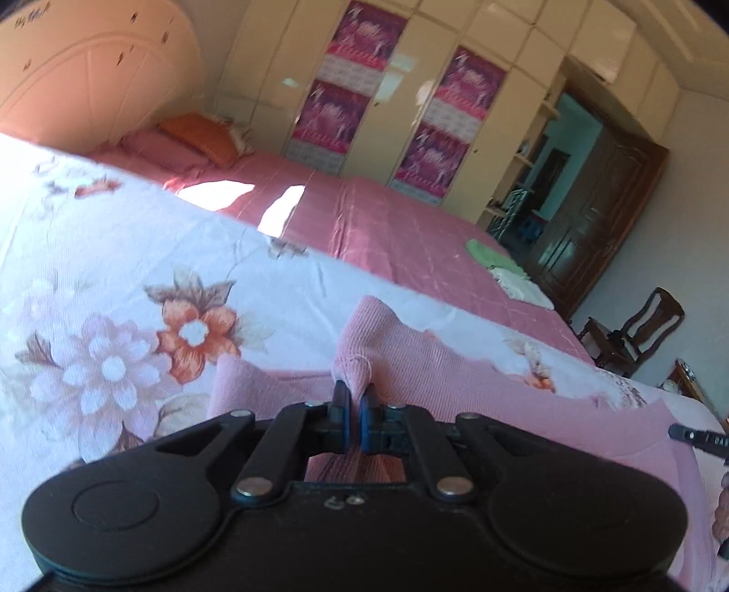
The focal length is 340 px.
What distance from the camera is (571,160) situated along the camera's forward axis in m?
4.005

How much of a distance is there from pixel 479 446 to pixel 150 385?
15.9 centimetres

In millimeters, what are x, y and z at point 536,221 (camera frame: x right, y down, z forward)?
(2619, -1295, 4343)

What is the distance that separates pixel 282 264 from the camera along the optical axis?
284mm

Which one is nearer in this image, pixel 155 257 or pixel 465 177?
pixel 155 257

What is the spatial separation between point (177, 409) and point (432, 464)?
0.445ft

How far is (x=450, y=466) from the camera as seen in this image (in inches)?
2.68

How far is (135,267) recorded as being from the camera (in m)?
0.206

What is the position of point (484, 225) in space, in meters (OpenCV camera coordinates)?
(1.042, -0.695, 2.577)

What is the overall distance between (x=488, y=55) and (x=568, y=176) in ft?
10.953

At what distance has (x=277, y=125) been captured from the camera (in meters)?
1.951

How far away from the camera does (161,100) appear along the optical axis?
3.624 feet

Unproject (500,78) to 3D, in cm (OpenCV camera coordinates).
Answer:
(95.3, -153.7, 171.7)

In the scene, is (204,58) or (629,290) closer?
(204,58)

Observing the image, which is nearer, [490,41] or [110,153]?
[110,153]

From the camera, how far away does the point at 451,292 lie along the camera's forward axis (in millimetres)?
968

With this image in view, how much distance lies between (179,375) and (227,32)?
2.164 metres

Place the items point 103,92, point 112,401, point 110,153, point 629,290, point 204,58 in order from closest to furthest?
point 112,401
point 103,92
point 110,153
point 204,58
point 629,290

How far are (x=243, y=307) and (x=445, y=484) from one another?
196mm

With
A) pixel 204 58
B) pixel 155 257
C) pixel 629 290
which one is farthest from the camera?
pixel 629 290

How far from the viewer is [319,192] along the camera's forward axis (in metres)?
1.375

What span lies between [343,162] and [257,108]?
0.699 m

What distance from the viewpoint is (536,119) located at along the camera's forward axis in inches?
80.19
